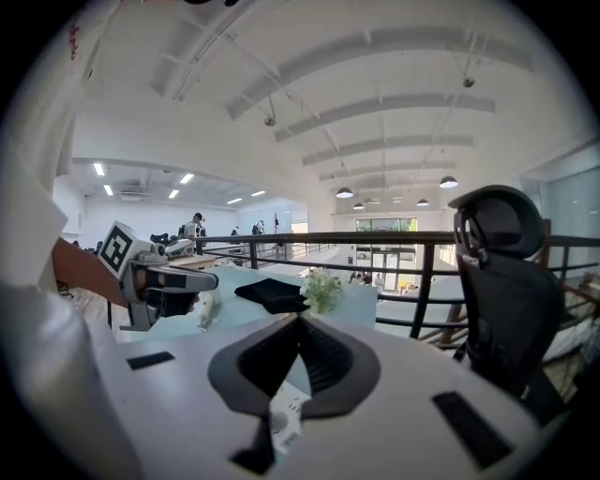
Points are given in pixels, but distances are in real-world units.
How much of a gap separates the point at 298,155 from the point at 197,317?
17.066ft

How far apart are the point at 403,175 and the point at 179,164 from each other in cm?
696.3

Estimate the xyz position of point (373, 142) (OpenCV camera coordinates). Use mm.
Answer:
(2157, -2986, 3515)

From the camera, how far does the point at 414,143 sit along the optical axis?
294.3 centimetres

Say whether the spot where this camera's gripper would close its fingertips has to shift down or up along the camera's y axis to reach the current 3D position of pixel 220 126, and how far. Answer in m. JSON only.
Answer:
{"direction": "up", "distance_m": 2.430}

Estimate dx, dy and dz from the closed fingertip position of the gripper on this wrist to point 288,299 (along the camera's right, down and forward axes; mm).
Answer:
(-46, 169, 410)

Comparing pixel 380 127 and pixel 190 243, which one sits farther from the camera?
pixel 380 127

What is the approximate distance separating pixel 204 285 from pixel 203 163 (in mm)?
2961

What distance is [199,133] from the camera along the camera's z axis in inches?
74.21

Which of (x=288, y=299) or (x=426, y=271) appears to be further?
(x=426, y=271)

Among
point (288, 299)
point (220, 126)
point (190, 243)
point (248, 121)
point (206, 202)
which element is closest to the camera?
point (288, 299)

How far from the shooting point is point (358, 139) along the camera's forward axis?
138.61 inches

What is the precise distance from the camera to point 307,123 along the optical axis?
2927mm

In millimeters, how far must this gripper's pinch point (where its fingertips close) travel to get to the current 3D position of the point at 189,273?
162

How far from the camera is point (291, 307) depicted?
1.526 feet

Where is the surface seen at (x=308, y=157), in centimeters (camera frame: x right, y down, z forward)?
(23.7, -299.0, 463.4)

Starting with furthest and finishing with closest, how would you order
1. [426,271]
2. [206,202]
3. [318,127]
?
[206,202], [318,127], [426,271]

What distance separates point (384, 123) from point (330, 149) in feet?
6.141

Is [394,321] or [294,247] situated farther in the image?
[294,247]

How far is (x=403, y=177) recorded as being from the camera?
4.802 meters

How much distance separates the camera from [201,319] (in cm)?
34.0

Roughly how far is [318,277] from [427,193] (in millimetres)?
7104

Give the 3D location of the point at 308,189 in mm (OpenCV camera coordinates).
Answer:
(256, -1996, 5278)

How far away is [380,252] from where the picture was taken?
22.493 ft

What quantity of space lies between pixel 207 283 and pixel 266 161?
400.0 centimetres

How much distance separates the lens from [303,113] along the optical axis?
8.605ft

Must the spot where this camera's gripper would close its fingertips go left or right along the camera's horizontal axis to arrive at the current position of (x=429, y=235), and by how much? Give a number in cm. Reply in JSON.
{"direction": "right", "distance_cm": 71.8}
